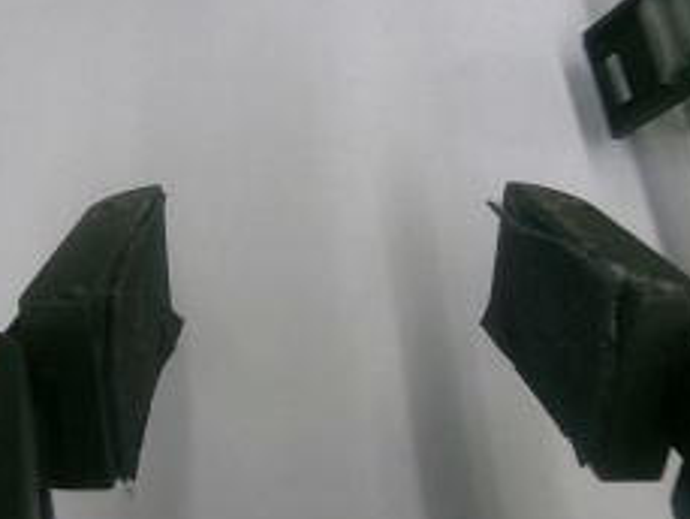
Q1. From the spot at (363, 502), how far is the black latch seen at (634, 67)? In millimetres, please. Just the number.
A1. 109

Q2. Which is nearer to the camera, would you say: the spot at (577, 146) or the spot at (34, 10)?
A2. spot at (577, 146)

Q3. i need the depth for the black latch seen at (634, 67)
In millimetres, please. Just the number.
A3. 145

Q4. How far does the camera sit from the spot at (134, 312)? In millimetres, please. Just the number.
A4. 82

